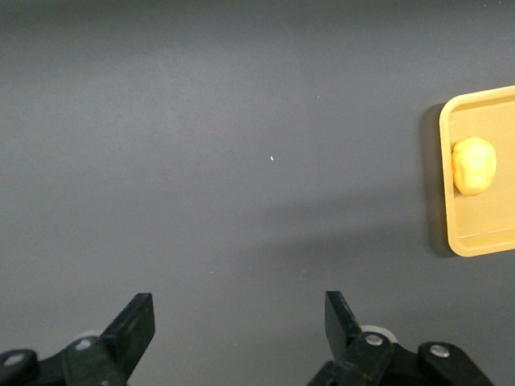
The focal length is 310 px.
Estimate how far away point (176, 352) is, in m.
0.556
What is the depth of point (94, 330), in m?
0.545
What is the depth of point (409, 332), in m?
0.562
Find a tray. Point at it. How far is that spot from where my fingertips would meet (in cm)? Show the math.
Where the fingertips would meet: at (240, 314), depth ~ 16.4 cm
Tray: at (479, 220), depth ~ 53.0 cm
Forward = object depth - fingertip depth = 53.0 - 16.4 = 36.6 cm
Right of the fingertips ~ 38.8 cm
Down from the fingertips ~ -2.1 cm
Total distance = sqrt(forward**2 + right**2 + down**2) = sqrt(36.6**2 + 38.8**2 + (-2.1)**2) = 53.4 cm
